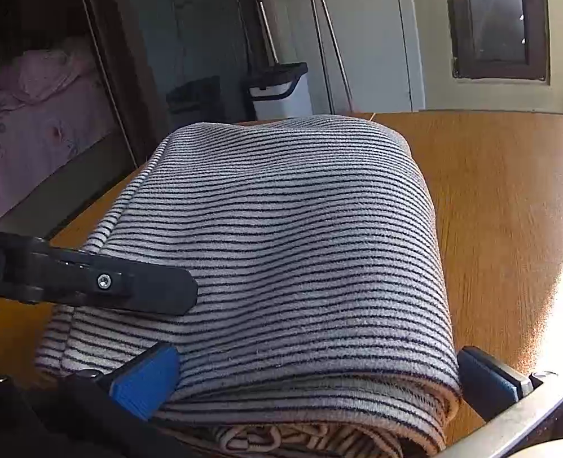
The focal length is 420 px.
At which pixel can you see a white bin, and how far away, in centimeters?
[277,90], 147.6 centimeters

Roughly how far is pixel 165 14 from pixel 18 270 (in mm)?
1782

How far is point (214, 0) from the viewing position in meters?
1.69

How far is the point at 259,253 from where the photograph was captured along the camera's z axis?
159mm

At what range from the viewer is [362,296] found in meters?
0.14

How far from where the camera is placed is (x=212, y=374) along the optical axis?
11.9 centimetres

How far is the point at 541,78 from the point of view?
148.8cm

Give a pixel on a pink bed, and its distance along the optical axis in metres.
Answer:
[23, 132], 1.357 metres

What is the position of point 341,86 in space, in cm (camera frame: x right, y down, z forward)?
(25.6, -62.8, 176.8)

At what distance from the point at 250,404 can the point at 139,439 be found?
50 mm

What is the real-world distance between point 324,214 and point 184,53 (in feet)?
6.12

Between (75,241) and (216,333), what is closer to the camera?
(216,333)

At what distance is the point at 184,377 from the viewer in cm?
12.1

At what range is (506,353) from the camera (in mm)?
170

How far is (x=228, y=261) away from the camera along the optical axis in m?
0.16

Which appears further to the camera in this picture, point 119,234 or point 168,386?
point 119,234

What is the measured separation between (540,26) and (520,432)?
1883 mm

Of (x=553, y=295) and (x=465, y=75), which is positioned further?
(x=465, y=75)

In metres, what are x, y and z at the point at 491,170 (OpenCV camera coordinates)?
(0.168, -0.049, 0.306)
